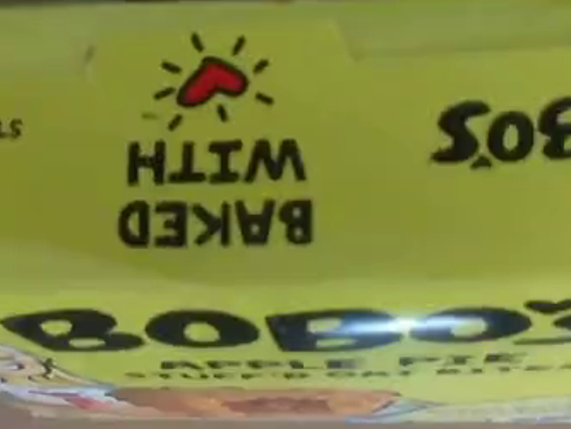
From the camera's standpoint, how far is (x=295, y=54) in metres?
0.155

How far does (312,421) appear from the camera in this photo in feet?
0.945

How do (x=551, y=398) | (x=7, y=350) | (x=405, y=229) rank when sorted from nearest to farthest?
(x=405, y=229) → (x=7, y=350) → (x=551, y=398)

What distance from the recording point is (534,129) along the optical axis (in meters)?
0.148

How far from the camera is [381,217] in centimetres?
14.8

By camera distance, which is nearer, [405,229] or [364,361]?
[405,229]

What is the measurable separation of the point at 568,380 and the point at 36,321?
109 mm

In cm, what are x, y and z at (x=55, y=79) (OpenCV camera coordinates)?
(-3.5, -2.1, 15.7)

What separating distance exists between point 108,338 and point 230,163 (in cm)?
3.9

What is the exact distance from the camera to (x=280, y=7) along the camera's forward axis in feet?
0.517

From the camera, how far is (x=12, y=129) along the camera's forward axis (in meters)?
0.156

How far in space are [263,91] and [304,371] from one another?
0.064 m

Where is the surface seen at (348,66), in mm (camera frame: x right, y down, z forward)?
(9, -22, 153)

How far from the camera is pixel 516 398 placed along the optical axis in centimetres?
23.7

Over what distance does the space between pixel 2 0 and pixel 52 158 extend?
209mm

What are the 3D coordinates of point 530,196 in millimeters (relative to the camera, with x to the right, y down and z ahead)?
(34, -2, 146)

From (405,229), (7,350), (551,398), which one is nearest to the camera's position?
(405,229)

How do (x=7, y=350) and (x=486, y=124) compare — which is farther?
(x=7, y=350)

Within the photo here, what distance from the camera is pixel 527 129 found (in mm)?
148

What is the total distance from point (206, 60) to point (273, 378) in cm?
7.4

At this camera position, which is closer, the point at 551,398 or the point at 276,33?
the point at 276,33

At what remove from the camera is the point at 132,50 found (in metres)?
0.157

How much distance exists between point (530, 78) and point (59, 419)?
0.193 metres
